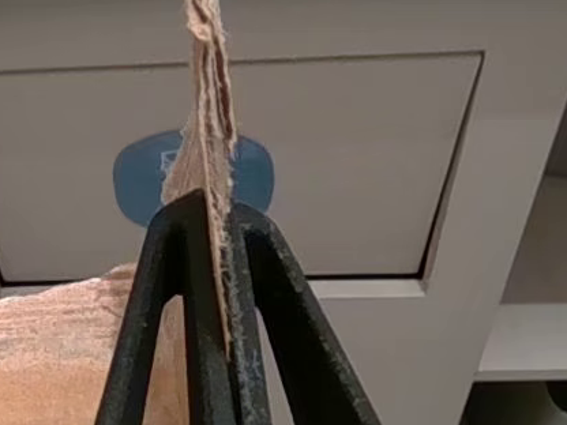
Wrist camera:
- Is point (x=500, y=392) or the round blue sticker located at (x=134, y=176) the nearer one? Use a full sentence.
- The nearer to the camera, of point (x=500, y=392) and the round blue sticker located at (x=134, y=176), is the round blue sticker located at (x=134, y=176).
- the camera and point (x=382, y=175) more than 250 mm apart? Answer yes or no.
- Yes.
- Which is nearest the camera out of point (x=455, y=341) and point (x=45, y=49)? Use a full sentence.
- Looking at point (x=455, y=341) and point (x=45, y=49), the camera sits closer to point (x=45, y=49).
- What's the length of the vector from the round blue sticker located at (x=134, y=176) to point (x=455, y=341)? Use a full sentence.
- Going straight from the round blue sticker located at (x=134, y=176) to point (x=455, y=341) covers 286 mm.
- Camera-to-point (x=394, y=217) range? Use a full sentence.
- Looking through the camera, point (x=394, y=217) is about 598 mm away.
